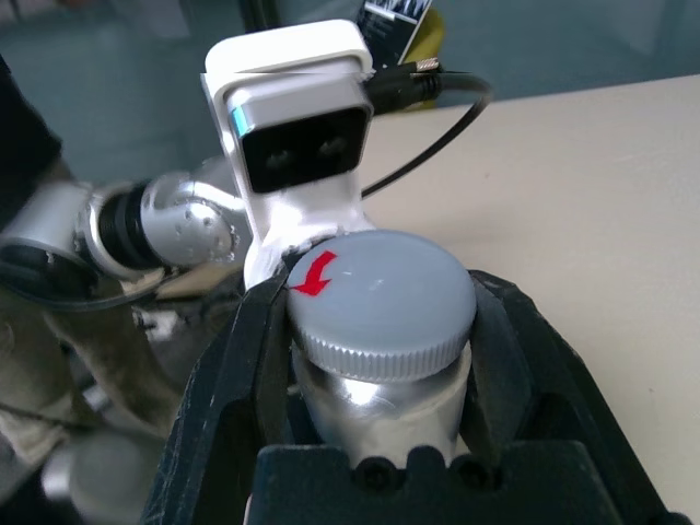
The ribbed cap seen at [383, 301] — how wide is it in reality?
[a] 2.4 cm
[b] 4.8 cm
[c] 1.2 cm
[b]
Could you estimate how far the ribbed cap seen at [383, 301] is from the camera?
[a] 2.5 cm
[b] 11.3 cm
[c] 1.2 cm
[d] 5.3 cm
[b]
